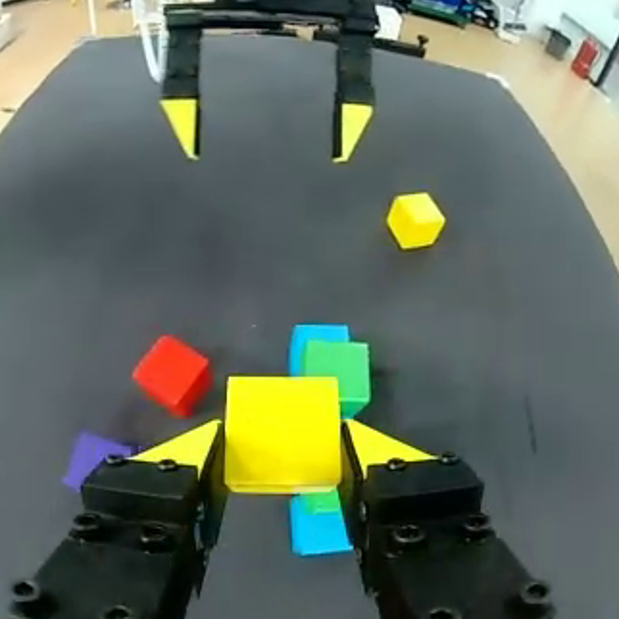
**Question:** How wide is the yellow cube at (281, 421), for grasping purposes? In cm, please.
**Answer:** I'd put it at 2.9 centimeters.

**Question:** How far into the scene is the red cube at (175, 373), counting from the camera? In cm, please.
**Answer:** Approximately 20.1 centimeters.

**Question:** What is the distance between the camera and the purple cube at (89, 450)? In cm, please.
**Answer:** The purple cube at (89, 450) sits about 16.9 centimeters away.

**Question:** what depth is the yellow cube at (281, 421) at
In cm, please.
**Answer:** 10.1 centimeters from the camera.

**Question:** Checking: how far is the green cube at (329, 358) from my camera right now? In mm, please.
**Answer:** Somewhere near 186 millimeters.

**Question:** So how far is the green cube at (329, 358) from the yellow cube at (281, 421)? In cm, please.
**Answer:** roughly 8.7 centimeters

